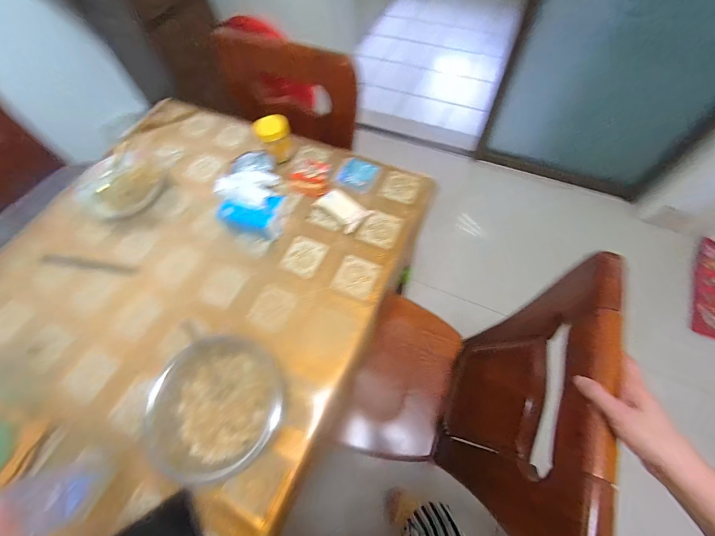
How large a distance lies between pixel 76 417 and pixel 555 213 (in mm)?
2075

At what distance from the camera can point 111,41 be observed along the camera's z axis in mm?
1364

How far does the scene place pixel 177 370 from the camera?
1.682 ft

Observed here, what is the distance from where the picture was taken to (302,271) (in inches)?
25.19

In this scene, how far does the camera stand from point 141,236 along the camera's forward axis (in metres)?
0.713

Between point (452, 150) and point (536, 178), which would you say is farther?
point (452, 150)

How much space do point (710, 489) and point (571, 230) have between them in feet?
5.686

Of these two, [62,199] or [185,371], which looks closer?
[185,371]

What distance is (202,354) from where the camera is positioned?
0.524 meters

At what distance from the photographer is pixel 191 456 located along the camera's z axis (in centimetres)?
46.8

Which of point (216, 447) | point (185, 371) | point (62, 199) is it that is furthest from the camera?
point (62, 199)

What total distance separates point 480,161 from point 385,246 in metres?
1.495

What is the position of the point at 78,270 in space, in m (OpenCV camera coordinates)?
(-0.609, 0.005, 0.683)

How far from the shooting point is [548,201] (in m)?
1.740

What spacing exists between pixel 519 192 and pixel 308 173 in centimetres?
152.1

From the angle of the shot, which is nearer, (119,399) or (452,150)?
(119,399)

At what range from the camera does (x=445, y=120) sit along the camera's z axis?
2.076m

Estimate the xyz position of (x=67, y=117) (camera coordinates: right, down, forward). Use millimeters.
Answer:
(-1298, -674, 1400)

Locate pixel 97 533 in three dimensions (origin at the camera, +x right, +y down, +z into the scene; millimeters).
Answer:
(-406, 414, 488)

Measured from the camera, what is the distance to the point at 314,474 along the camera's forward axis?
1015mm

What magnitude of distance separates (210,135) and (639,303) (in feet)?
6.838

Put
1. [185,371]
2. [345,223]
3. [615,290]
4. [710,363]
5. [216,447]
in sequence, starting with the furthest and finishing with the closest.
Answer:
[710,363], [345,223], [185,371], [216,447], [615,290]

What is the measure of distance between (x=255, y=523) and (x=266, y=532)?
0.021 metres
